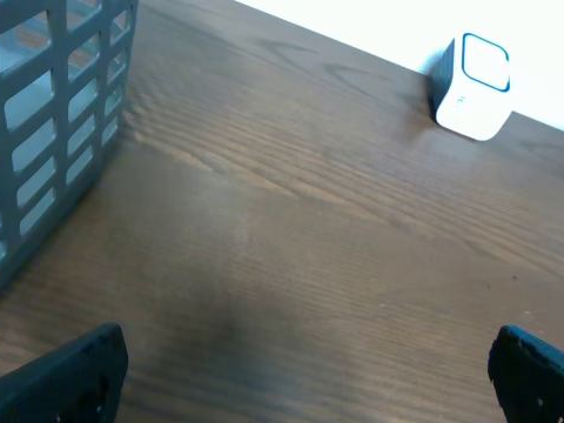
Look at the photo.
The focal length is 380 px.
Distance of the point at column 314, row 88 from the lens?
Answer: 0.447 metres.
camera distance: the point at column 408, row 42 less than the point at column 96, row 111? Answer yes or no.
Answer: No.
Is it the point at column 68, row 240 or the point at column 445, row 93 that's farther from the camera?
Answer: The point at column 445, row 93.
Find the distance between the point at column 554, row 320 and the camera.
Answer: 0.322 metres.
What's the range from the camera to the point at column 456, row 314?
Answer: 0.293 metres.
